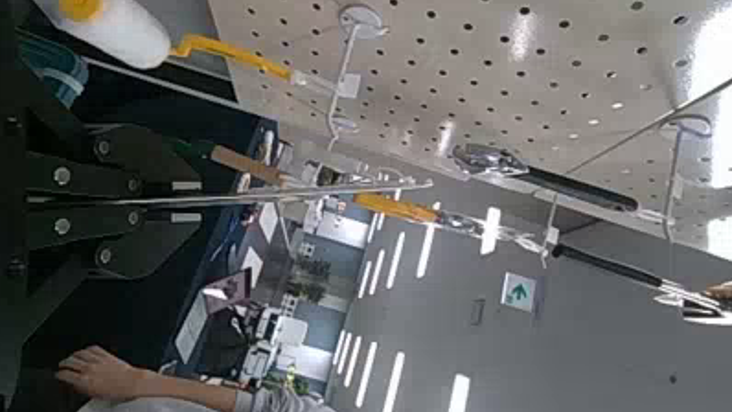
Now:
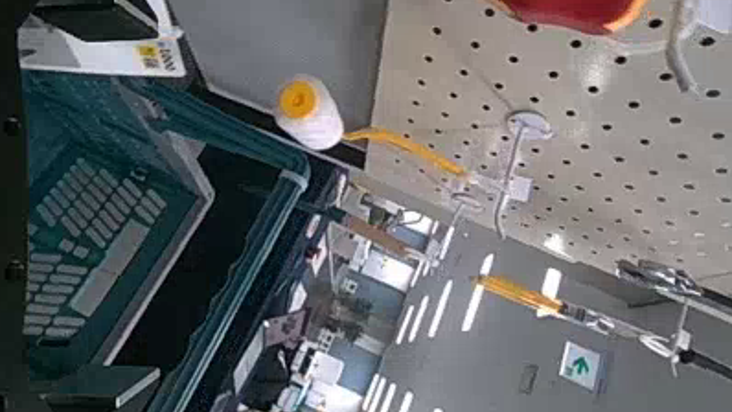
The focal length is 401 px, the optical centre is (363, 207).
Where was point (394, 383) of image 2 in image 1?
[359, 335]
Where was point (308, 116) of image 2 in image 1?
[94, 17]
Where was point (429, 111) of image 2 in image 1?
[267, 19]
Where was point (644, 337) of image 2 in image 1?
[517, 236]
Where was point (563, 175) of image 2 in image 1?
[414, 78]
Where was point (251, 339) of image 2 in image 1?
[190, 307]
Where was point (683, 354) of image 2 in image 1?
[554, 248]
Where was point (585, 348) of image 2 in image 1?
[523, 276]
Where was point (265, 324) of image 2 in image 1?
[205, 291]
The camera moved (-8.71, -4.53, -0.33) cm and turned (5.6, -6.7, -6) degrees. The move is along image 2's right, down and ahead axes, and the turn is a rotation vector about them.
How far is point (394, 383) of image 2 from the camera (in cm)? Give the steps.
In image 1: (359, 335)
Lens distortion: small
With the camera's turn undone = (359, 335) rotated by (-5.6, 6.7, 6) degrees = (391, 382)
Disparity in x = 391 - 394 = -3 px, too small to triangulate
Estimated depth ≈ 410.9 cm
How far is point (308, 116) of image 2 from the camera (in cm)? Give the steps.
In image 1: (94, 17)
Lens distortion: small
With the camera's turn undone = (94, 17) rotated by (-5.6, 6.7, 6) degrees = (183, 51)
Disparity in x = 183 - 308 = -125 px
Pixels from centre = 183 - 363 = -180 px
Depth = (focal length × move right - pixels from centre × move ahead) / disparity = (401 × (-8.71) - (-180) × (-0.33)) / (-125) = (-3492.71 - 59.4) / (-125) = -3552.11 / (-125) = 28.4 cm
